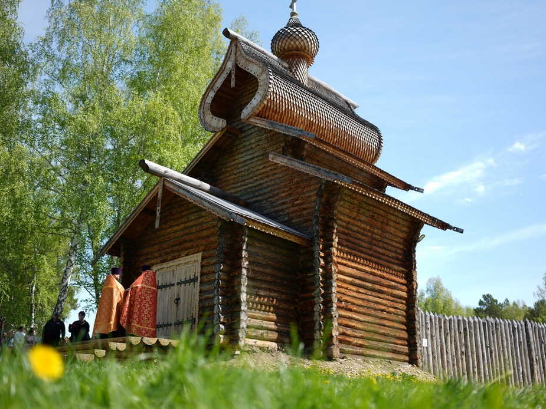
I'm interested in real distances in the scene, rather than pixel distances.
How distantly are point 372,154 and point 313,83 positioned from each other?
311cm

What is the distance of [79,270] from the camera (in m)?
20.6

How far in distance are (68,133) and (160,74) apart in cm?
485

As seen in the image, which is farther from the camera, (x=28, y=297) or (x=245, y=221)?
(x=28, y=297)

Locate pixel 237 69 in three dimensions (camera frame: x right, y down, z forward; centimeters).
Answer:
(-96, -367, 1439)

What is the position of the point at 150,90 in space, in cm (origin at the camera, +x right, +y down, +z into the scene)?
(-480, -446, 2072)

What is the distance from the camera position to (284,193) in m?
12.4

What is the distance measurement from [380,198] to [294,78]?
15.5 feet

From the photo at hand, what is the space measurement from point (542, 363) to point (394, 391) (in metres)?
16.4

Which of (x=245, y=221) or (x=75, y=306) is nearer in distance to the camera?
(x=245, y=221)

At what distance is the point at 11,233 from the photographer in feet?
63.2

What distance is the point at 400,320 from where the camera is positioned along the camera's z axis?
42.5 ft

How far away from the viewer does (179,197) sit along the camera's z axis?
12.5 m

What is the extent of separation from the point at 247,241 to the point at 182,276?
2.05 meters

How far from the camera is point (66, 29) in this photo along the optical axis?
20.9m

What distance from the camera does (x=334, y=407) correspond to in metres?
1.93

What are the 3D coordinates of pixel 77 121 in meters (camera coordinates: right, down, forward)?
(-6.87, -2.91, 18.58)

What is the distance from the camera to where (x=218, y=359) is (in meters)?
2.62

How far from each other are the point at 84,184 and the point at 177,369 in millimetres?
18404

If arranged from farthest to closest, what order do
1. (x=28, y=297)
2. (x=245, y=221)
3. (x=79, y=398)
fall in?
(x=28, y=297) → (x=245, y=221) → (x=79, y=398)

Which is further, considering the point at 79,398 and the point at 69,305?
the point at 69,305

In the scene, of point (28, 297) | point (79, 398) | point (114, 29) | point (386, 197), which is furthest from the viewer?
point (28, 297)

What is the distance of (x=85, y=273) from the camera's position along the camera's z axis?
19.9m
